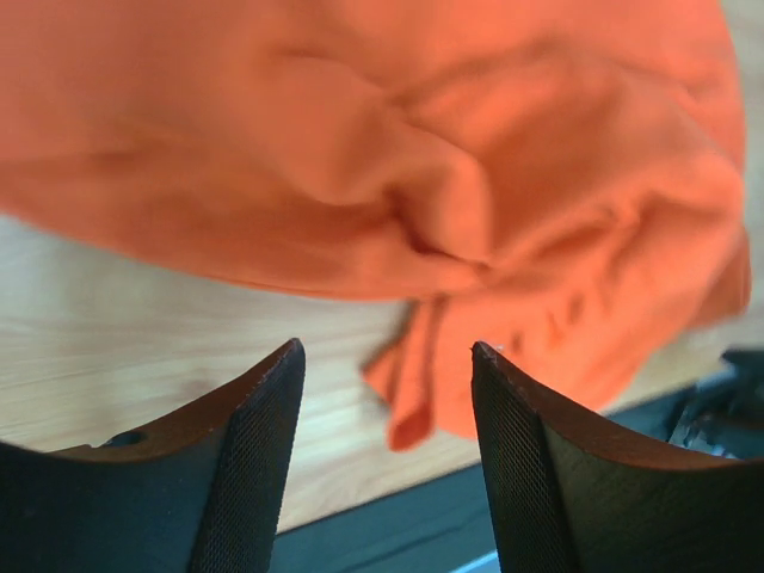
Distance from the fingertips to the cloth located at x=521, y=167: 110mm.
